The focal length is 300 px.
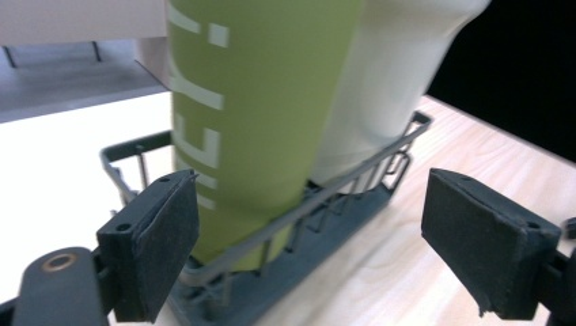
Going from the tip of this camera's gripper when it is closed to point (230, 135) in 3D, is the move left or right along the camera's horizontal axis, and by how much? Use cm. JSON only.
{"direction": "left", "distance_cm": 3.1}

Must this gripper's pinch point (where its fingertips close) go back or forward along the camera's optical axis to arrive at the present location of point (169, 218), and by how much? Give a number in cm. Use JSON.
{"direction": "back", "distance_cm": 3.7}

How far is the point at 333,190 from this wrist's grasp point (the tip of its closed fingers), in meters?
0.054

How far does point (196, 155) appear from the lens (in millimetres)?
121

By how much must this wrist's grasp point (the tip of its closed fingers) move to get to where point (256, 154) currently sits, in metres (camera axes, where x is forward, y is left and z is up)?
(0.003, 0.022, 0.011)

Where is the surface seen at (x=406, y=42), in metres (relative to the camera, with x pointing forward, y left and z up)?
(0.163, -0.066, 0.067)

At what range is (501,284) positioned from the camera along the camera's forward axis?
2.61 inches

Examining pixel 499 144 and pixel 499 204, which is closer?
pixel 499 204

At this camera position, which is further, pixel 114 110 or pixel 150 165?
pixel 114 110

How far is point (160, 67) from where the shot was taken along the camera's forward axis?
1773 mm

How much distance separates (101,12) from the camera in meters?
1.403

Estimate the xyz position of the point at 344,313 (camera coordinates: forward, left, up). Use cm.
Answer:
(21.4, -4.1, -10.9)

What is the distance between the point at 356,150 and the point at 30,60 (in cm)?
229.4

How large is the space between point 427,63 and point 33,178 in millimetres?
332

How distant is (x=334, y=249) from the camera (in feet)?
0.807

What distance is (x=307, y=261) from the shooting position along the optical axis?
22.4 cm

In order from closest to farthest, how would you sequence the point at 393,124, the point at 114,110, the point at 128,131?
the point at 393,124
the point at 128,131
the point at 114,110

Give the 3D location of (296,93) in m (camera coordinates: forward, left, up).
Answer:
(0.106, -0.003, 0.025)

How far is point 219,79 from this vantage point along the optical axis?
9.9 cm

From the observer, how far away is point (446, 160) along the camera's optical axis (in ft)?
1.321

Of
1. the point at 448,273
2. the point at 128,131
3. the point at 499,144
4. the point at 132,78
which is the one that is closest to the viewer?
the point at 448,273

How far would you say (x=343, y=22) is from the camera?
100mm

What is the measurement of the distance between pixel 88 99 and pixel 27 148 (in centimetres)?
150.9

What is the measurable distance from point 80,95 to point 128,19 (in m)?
0.476

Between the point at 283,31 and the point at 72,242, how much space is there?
22.8cm

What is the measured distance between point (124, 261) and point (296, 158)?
0.262ft
